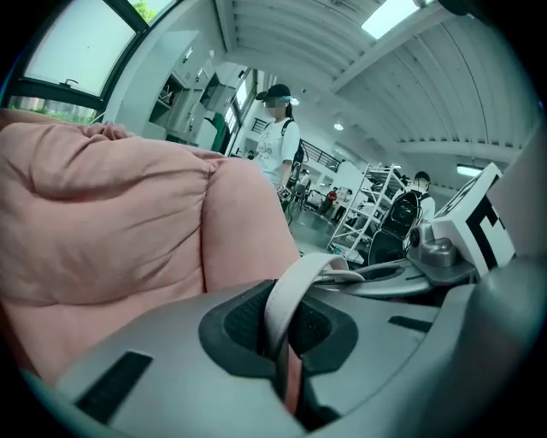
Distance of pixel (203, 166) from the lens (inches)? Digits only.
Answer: 8.0
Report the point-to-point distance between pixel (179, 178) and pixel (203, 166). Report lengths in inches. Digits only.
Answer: 2.3
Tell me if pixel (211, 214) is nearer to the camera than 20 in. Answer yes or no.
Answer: Yes.
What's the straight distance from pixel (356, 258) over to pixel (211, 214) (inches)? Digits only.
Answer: 104.1
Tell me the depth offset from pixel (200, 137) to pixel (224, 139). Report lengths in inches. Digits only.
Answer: 42.7
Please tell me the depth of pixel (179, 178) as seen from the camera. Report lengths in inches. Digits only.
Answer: 6.3
